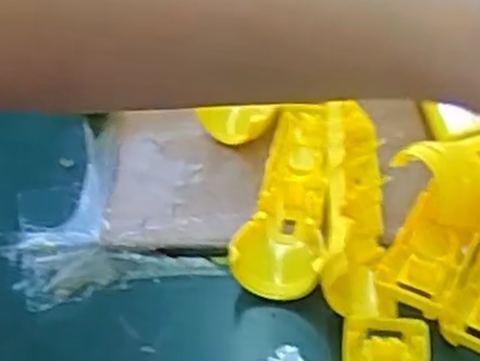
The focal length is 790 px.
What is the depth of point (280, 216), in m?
0.479
